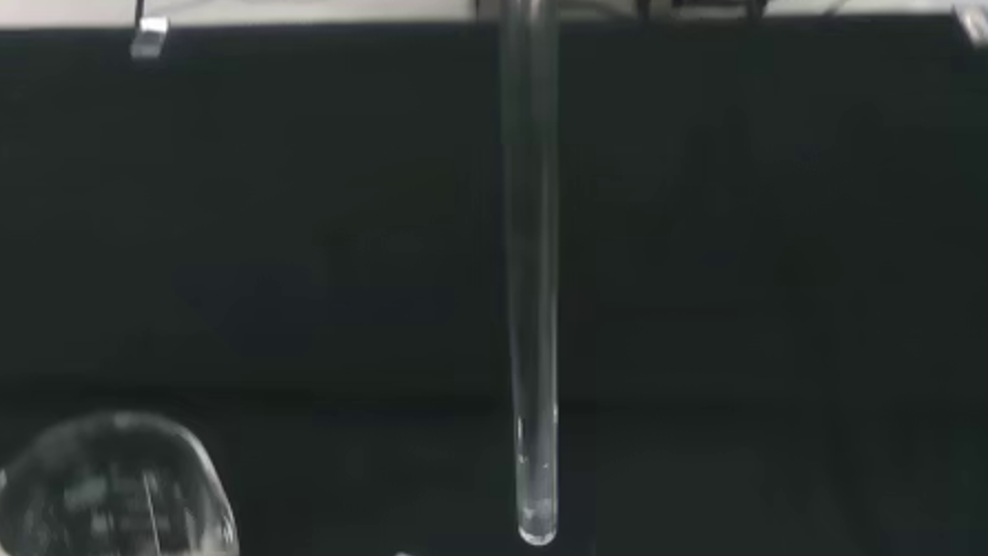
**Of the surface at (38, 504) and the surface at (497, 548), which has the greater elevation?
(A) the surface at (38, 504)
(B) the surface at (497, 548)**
(A) the surface at (38, 504)

